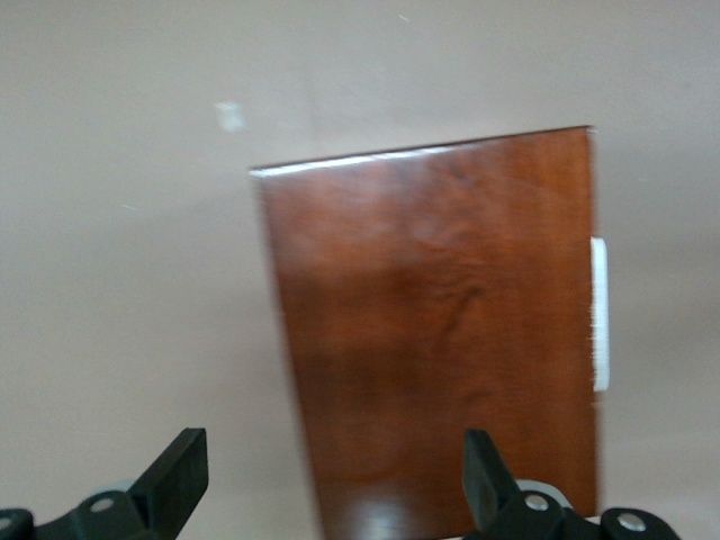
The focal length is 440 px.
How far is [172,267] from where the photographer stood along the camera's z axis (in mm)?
543

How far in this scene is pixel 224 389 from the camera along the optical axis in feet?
1.891

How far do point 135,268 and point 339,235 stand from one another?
336 millimetres

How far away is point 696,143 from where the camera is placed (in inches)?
20.95

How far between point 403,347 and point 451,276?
69 mm

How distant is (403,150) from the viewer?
32.9 centimetres

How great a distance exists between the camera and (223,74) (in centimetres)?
50.1

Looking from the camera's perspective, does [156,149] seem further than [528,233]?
Yes

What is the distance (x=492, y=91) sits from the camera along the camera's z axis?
1.692 feet

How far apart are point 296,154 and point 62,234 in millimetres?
304

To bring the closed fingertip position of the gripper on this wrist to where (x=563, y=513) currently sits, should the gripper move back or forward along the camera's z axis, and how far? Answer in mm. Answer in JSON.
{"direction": "back", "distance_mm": 64}

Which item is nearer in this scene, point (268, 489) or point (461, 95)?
point (461, 95)

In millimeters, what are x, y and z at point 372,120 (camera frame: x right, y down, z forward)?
(11, -183, 518)

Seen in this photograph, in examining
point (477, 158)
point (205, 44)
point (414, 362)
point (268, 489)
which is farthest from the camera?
point (268, 489)

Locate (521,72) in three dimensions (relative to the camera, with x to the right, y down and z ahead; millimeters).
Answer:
(187, -239, 512)

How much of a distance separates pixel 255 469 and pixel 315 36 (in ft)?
1.840

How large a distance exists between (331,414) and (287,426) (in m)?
0.256

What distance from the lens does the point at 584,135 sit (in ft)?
1.079

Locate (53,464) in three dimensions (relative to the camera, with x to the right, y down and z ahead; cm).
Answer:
(-42.1, 25.7, 58.7)

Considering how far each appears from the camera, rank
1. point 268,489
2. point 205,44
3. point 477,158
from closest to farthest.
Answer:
point 477,158, point 205,44, point 268,489

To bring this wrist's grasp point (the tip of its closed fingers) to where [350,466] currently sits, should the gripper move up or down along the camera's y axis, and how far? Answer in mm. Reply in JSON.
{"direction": "down", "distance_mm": 102}

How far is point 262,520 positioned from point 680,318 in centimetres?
63.9

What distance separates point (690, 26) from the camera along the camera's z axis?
50.7cm

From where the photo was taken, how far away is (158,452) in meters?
0.590

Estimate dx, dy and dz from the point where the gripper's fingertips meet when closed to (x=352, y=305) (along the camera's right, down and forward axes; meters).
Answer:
(0.002, -0.038, 0.182)

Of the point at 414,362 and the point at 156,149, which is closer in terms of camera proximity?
the point at 414,362

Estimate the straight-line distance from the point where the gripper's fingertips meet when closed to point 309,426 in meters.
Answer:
0.214
